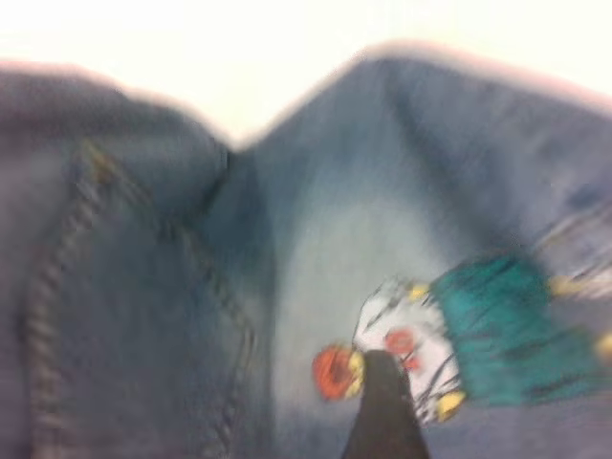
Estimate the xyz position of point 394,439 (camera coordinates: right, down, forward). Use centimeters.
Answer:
(1.4, 3.1, 8.9)

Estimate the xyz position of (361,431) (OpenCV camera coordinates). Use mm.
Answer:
(10, 31, 92)

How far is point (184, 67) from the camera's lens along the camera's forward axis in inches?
14.88

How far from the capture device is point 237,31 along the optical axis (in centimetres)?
36.8

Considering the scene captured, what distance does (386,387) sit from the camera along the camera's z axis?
0.346 ft

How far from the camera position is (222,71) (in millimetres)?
368

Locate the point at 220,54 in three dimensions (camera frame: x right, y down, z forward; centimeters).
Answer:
(-5.1, -11.5, 37.0)

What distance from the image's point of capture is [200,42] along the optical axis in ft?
1.234

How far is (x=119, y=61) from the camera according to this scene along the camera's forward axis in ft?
1.295

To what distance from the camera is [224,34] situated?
1.217 feet

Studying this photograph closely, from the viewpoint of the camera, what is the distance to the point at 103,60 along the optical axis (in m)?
0.399

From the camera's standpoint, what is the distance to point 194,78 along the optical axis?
0.375 metres
